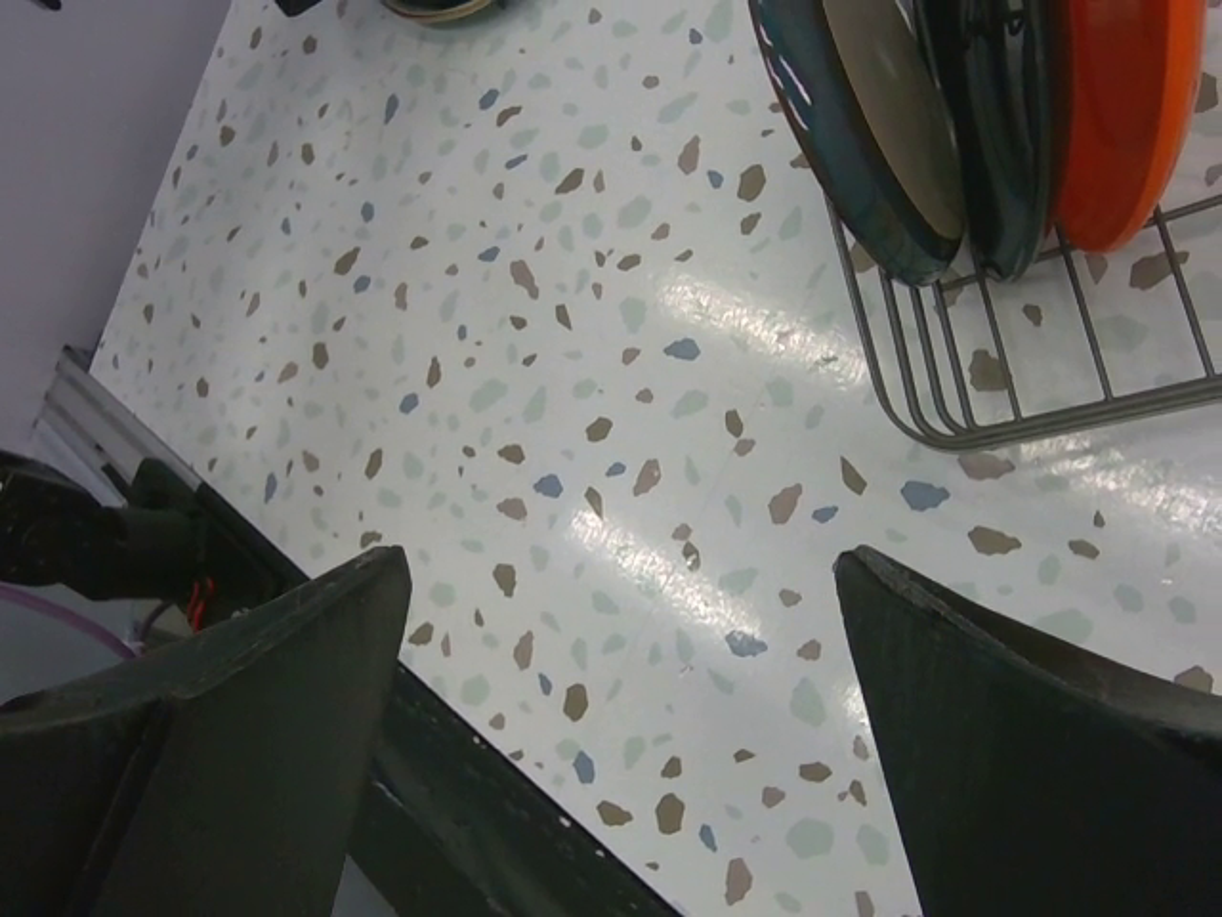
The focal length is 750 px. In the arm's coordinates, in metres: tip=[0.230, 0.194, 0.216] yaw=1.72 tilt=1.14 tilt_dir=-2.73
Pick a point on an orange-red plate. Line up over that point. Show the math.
Orange-red plate: at (1137, 98)
Spot straight below the gripper: (858, 591)
Error right in the image ≈ 0.108 m
Error up in the image ≈ 0.126 m
Image right, in the arm's axes = (cos(yaw), sin(yaw)) = (cos(1.72), sin(1.72)) = (-0.149, 0.989)
Image up, in the arm's axes = (-sin(yaw), cos(yaw)) = (-0.989, -0.149)
Move = error right * image right + error up * image up = 0.108 * (-0.149, 0.989) + 0.126 * (-0.989, -0.149) = (-0.141, 0.088) m
Target = tip + move = (0.230, 0.194) + (-0.141, 0.088) = (0.089, 0.282) m
Length of the move = sqrt((-0.141)^2 + 0.088^2) = 0.166 m
Lined up before the move (within 0.02 m)? 0.166 >= 0.02, so no
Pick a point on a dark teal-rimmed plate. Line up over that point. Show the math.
Dark teal-rimmed plate: at (860, 113)
Spot straight below the gripper: (858, 591)
Error right in the image ≈ 0.040 m
Error up in the image ≈ 0.133 m
Image right, in the arm's axes = (cos(yaw), sin(yaw)) = (cos(1.72), sin(1.72)) = (-0.149, 0.989)
Image up, in the arm's axes = (-sin(yaw), cos(yaw)) = (-0.989, -0.149)
Move = error right * image right + error up * image up = 0.040 * (-0.149, 0.989) + 0.133 * (-0.989, -0.149) = (-0.137, 0.020) m
Target = tip + move = (0.230, 0.194) + (-0.137, 0.020) = (0.093, 0.214) m
Length of the move = sqrt((-0.137)^2 + 0.020^2) = 0.138 m
Lined up before the move (within 0.02 m)? 0.138 >= 0.02, so no
